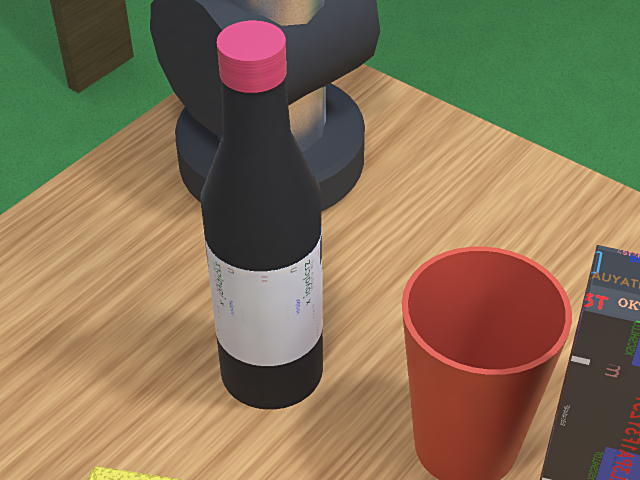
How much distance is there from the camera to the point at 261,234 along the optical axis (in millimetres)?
529

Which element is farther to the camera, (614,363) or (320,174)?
(320,174)

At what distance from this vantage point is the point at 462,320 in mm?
585

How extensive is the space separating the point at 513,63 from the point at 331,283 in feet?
5.909

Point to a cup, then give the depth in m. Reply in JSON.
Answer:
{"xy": [482, 331], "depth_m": 0.590}

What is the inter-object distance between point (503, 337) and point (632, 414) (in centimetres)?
12.7

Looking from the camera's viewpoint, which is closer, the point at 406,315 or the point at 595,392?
the point at 595,392

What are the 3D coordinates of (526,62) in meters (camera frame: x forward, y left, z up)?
(2.403, -0.447, 0.384)

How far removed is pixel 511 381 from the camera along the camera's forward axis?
1.665 ft

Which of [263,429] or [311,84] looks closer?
[263,429]

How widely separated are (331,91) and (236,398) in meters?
0.246

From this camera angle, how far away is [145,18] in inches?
99.64

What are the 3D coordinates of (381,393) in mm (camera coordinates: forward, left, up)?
(636, -35, -88)

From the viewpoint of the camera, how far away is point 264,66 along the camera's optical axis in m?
0.477

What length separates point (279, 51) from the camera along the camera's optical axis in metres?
0.479

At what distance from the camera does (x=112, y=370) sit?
25.54 inches

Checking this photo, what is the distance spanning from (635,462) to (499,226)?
0.265 metres

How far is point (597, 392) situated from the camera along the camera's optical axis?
463mm
